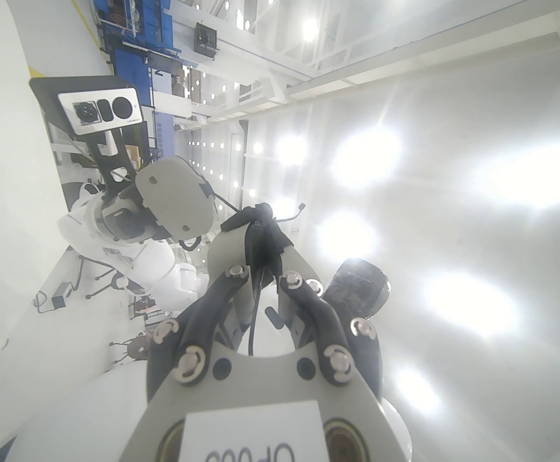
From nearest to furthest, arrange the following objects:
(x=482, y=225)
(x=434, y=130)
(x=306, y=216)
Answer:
(x=482, y=225)
(x=434, y=130)
(x=306, y=216)

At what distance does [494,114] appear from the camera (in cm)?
296.8

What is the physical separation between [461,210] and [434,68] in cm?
257.1

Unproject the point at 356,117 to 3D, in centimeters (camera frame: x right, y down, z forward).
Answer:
(190.7, -244.8, 427.1)

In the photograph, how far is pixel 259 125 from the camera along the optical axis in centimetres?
606.2

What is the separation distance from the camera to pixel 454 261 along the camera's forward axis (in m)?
3.263

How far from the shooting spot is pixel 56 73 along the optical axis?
2.235 meters

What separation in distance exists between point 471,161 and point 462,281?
1951 millimetres

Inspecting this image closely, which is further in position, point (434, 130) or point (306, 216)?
point (306, 216)

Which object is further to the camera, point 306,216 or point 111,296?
point 306,216

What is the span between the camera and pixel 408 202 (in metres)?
3.689

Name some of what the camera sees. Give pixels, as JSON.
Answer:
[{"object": "zip tie", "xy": [256, 298]}]

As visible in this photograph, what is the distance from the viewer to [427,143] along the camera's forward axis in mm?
3508

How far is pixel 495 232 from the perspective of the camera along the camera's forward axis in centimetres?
294.9

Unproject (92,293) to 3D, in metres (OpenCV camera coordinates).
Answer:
(-2.551, 0.927, 2.818)

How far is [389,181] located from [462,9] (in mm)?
2685

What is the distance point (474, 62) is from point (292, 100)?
11.187 feet

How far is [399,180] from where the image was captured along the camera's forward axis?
3.772 m
